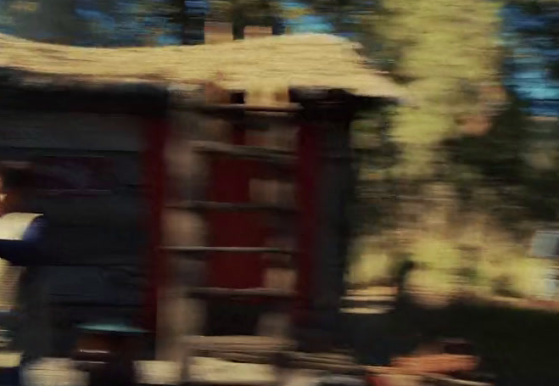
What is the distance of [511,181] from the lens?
1284cm

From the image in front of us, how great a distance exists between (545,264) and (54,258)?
15.2m

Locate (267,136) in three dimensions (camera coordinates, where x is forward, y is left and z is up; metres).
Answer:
(8.17, 0.09, 0.45)

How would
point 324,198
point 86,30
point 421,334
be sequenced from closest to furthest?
point 324,198, point 421,334, point 86,30

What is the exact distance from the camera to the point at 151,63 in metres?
9.31

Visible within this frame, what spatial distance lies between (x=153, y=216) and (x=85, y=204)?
62cm

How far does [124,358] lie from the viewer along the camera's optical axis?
420 centimetres

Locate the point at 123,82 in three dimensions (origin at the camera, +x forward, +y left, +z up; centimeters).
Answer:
(830, 126, 89)

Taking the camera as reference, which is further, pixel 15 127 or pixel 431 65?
pixel 431 65

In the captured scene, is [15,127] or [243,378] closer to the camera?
[243,378]

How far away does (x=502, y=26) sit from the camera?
11051 millimetres

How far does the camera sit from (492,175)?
12.8 meters

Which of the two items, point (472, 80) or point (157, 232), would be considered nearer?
point (157, 232)

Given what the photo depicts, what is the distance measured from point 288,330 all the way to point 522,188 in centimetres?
729

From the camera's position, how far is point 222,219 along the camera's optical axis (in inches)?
344

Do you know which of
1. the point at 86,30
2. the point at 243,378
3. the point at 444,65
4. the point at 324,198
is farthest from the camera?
the point at 86,30

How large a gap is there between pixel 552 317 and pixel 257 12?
8767 millimetres

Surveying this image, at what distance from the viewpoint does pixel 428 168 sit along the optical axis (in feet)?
44.1

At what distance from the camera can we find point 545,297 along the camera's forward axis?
17.7m

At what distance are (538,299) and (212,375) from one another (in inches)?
487

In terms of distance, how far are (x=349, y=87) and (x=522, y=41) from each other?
14.5 feet

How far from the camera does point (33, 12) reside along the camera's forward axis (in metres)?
21.3

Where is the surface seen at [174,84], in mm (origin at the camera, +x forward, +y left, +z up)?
(8201, 837, 864)
